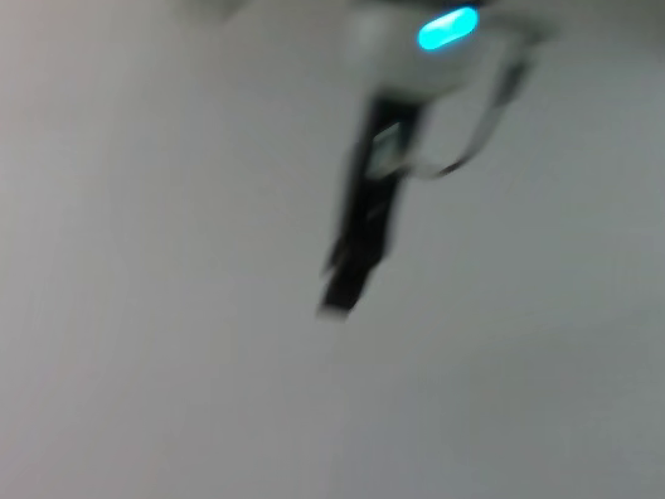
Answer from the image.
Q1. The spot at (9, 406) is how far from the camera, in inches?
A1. Around 18 in.

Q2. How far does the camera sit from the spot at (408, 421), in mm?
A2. Around 456 mm.

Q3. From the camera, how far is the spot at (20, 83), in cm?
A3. Around 54 cm.

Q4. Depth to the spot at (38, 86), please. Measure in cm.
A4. Around 54 cm.

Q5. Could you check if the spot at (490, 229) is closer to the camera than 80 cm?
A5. Yes.

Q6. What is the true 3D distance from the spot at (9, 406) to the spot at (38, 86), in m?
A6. Around 0.22 m.

